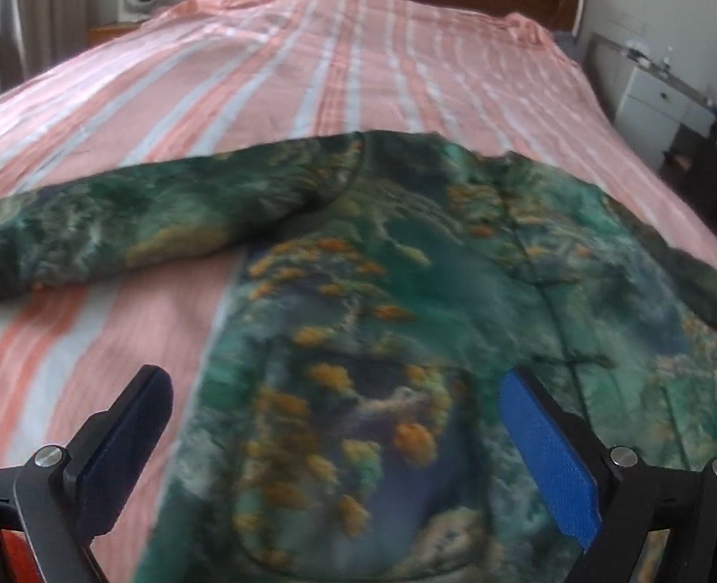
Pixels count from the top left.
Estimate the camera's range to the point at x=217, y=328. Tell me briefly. From the viewpoint of this photo, the point at x=217, y=328 is 26.9 centimetres away.
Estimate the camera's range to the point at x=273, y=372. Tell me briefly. From the viewpoint of this photo, the point at x=273, y=372 is 22.4 centimetres away.
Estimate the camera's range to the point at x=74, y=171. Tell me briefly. From the viewpoint of this photo, the point at x=74, y=171 is 37.4 centimetres away.
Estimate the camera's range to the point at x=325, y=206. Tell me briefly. From the viewpoint of this photo, the point at x=325, y=206 is 34.7 centimetres away.
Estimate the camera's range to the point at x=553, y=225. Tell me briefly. From the viewpoint of this photo, the point at x=553, y=225 is 42.9 centimetres away.
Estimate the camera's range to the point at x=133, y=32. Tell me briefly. From the viewpoint of this photo, the point at x=133, y=32 is 96.7 centimetres away.
